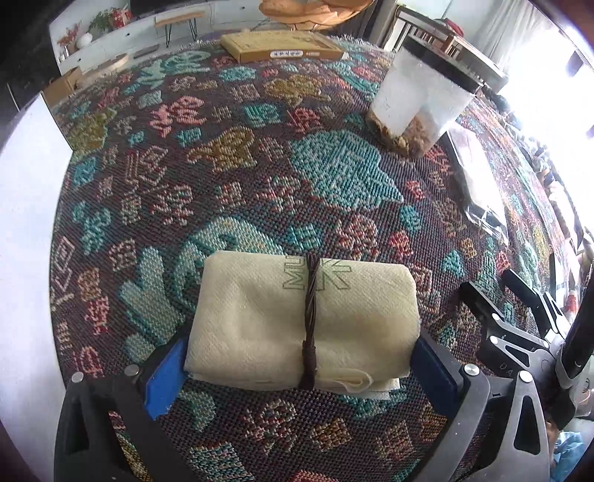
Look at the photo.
| the surface at column 364, row 289 depth | 0.097 m |
| the surface at column 148, row 315 depth | 0.119 m |
| the surface at column 205, row 76 depth | 0.213 m |
| the surface at column 326, row 172 depth | 0.181 m |
| the surface at column 112, row 270 depth | 0.123 m |
| the surface at column 388, row 101 depth | 0.174 m |
